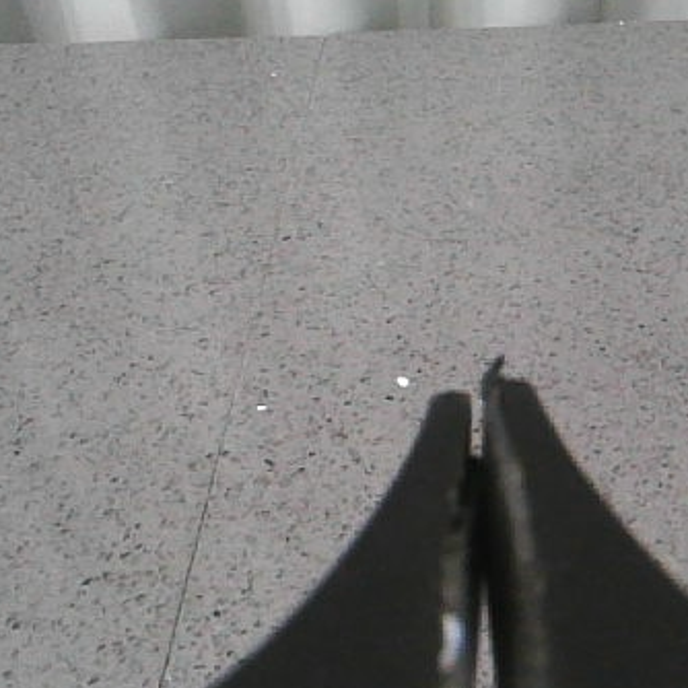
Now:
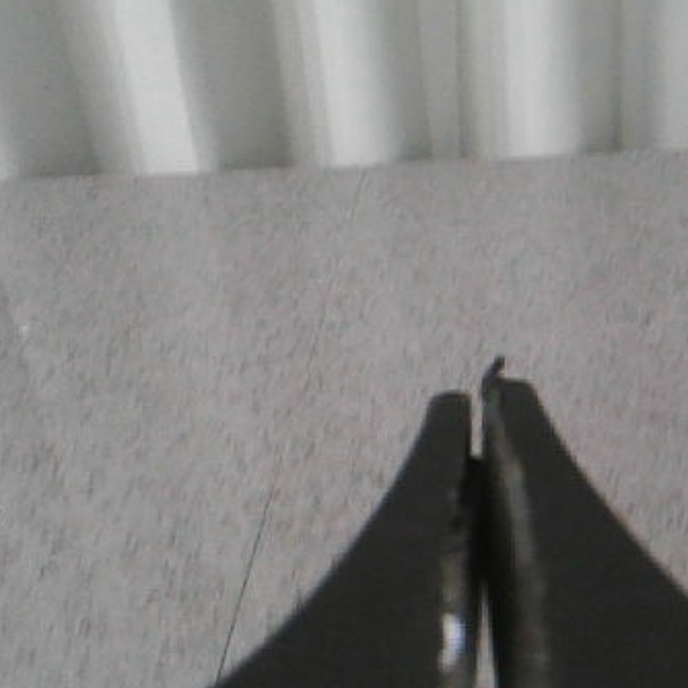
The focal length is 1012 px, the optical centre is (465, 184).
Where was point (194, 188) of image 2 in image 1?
[133, 60]
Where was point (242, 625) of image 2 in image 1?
[188, 611]
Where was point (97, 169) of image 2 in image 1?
[24, 36]
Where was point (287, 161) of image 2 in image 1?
[238, 28]
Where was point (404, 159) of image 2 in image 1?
[368, 28]
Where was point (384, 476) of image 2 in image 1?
[345, 427]
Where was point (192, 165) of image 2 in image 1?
[131, 31]
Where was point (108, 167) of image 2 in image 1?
[36, 33]
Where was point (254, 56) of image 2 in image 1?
out of view
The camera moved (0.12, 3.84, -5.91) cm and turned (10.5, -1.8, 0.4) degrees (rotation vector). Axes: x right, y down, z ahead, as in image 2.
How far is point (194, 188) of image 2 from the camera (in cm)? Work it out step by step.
Same point in image 1: (133, 60)
Lens distortion: small
Corrected for the turn = (133, 60) rotated by (-10.5, 1.8, -0.4) degrees = (169, 249)
Disparity in y = 249 − 188 = 61 px
Pixels from centre = 249 − 184 = 65 px
Depth = (focal length × move down − pixels from centre × move ahead) ÷ disparity = (1012 × 3.84 − 65 × (-5.91)) ÷ 61 = (3886.08 − (-384.15)) ÷ 61 = 4270.23 ÷ 61 = 70.0 cm
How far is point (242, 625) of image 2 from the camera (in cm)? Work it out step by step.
Same point in image 1: (188, 611)
Lens distortion: small
Corrected for the turn = (188, 611) rotated by (-10.5, 1.8, -0.4) degrees = (199, 848)
Disparity in y = 848 − 625 = 223 px
Pixels from centre = 848 − 184 = 664 px
Depth = (focal length × move down − pixels from centre × move ahead) ÷ disparity = (1012 × 3.84 − 664 × (-5.91)) ÷ 223 = (3886.08 − (-3924.24)) ÷ 223 = 7810.32 ÷ 223 = 35.0 cm
